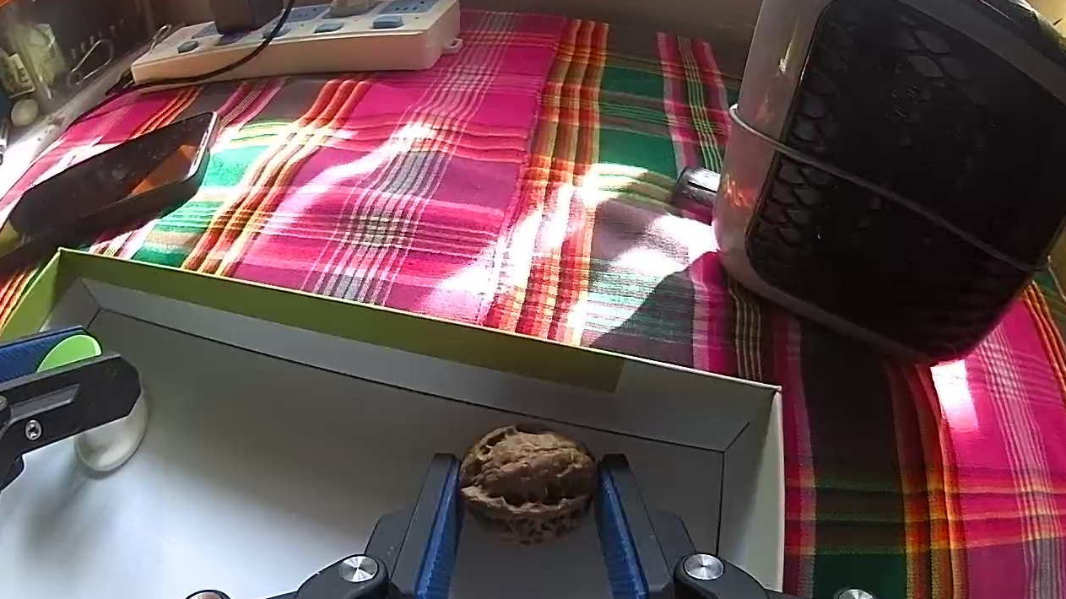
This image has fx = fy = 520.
In the real scene, the phone located at (149, 175) and the walnut located at (529, 479) are separated by 237mm, point to point.
The width of the walnut located at (529, 479) is 29mm.
Relative to the camera, the phone located at (149, 175) sits at a depth of 200mm.
The walnut located at (529, 479) is at a depth of 105mm.
Seen from the camera, the small heater lies at a depth of 98mm.
